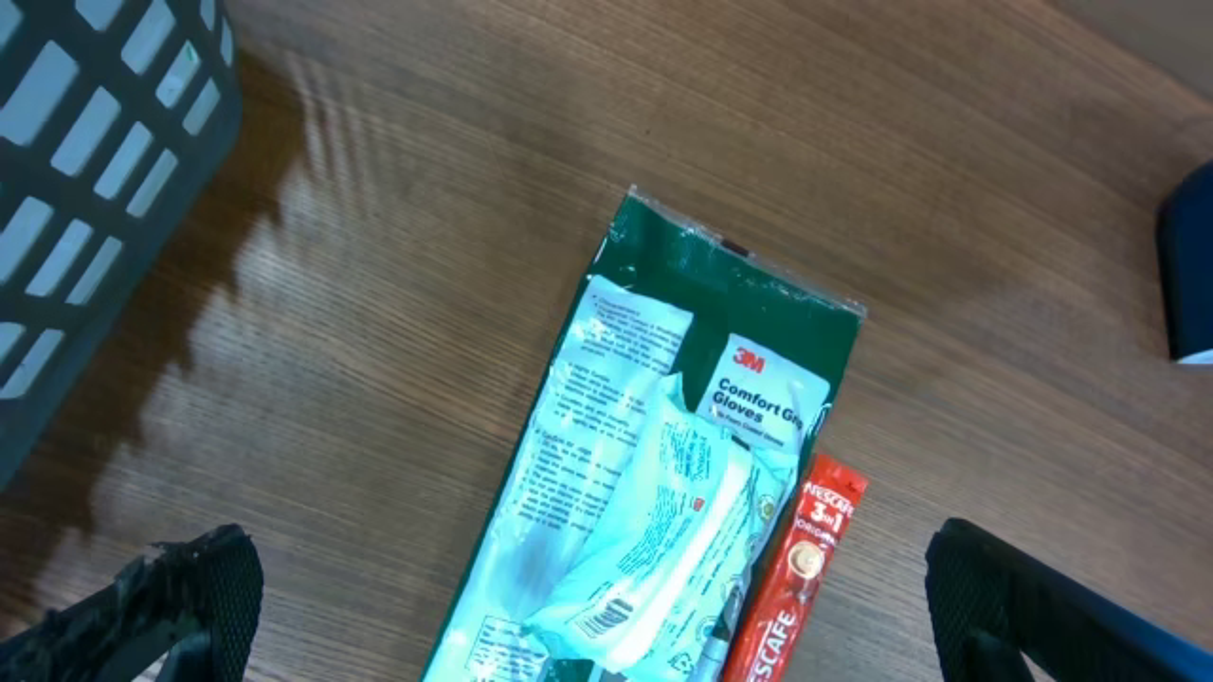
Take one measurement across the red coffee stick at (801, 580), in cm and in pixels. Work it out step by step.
Physical span ≈ 2.7 cm
Edges: (770, 567), (819, 588)
Span in pixels = √((819 − 770)² + (588 − 567)²) = 53 px
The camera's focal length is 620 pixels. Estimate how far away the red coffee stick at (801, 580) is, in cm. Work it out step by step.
Distance = focal length × physical span ÷ span in pixels = 620 × 2.7 ÷ 53 = 31.6 cm
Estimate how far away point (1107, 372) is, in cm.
35.8
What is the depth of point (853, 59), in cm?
35.1
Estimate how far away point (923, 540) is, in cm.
32.0
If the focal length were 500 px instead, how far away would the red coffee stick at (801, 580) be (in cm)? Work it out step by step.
Distance = focal length × physical span ÷ span in pixels = 500 × 2.7 ÷ 53 = 25.5 cm
